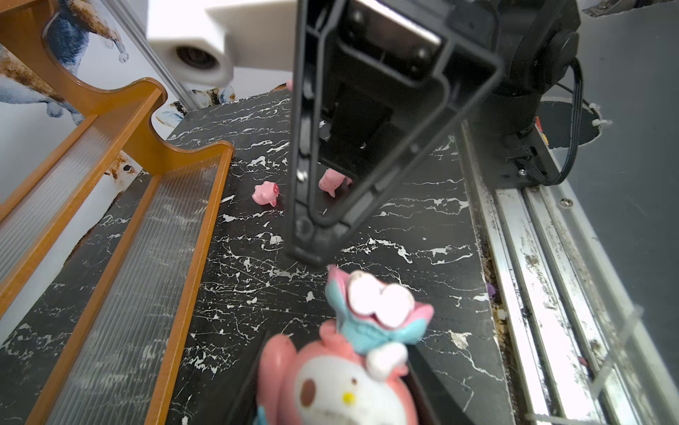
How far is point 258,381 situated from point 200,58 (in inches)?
4.92

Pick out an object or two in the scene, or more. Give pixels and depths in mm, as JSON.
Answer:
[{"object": "pink-and-white doll figurine", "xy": [341, 382], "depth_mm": 61}]

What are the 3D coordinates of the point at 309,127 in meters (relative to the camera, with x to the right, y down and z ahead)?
(-0.006, -0.021, 0.066)

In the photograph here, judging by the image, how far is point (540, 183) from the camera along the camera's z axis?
10.63 inches

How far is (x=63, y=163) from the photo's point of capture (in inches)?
12.48

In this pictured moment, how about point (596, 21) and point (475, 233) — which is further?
point (596, 21)

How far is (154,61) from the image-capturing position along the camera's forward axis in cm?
64.9

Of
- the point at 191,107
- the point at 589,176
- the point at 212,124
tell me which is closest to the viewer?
the point at 589,176

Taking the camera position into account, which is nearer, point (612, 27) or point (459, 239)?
point (459, 239)

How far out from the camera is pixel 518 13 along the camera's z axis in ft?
0.70

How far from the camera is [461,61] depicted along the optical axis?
66 millimetres

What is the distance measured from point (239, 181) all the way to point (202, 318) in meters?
0.23

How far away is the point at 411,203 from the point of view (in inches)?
12.40

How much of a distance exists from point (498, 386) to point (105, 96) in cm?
60.7

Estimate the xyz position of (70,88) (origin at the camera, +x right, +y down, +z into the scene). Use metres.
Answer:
(-0.403, -0.172, 0.365)

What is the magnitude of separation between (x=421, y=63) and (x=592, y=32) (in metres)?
0.60

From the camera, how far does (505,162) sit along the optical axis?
11.60 inches

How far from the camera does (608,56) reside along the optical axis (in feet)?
1.20
